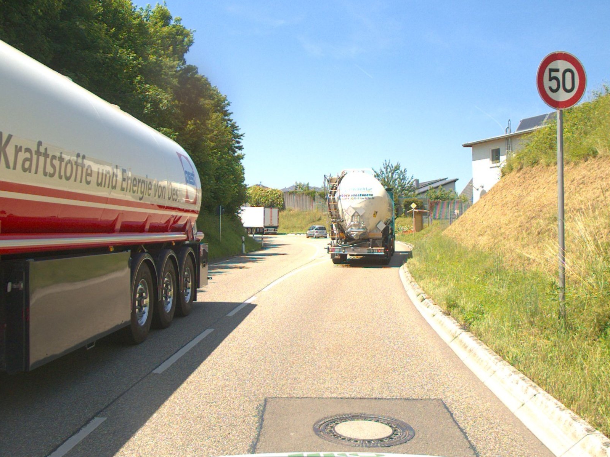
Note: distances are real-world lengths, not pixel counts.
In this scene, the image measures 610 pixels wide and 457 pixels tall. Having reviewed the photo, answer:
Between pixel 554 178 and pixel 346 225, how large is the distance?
812 cm

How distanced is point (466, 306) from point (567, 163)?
41.6 feet

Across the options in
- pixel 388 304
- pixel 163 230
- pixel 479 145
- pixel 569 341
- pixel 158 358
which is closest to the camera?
pixel 569 341

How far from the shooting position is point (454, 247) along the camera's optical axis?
73.2ft

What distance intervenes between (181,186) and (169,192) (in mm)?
730

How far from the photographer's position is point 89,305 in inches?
244

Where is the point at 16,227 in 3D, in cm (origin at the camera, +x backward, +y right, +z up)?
(-530, -248, 1)

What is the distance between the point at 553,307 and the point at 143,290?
5044 mm

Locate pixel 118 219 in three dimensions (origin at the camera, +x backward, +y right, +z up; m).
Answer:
(-7.67, -2.32, 0.11)

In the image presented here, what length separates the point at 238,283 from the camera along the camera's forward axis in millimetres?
17175

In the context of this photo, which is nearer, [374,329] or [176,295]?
[374,329]

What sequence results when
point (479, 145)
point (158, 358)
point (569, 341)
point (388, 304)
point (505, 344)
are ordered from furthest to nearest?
point (479, 145)
point (388, 304)
point (158, 358)
point (505, 344)
point (569, 341)

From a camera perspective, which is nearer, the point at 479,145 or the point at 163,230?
the point at 163,230

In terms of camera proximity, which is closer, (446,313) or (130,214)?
(130,214)

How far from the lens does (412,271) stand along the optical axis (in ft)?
61.6

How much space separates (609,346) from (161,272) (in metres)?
6.01

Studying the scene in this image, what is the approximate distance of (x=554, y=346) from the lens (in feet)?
19.6

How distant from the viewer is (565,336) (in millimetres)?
5909

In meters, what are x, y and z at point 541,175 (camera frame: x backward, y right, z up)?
(-22.20, 8.54, 1.81)

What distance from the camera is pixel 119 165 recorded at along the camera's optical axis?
7.32 metres

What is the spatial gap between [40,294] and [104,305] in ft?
3.82

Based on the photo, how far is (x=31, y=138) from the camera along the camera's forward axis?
5142mm

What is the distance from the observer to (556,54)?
6.54 metres
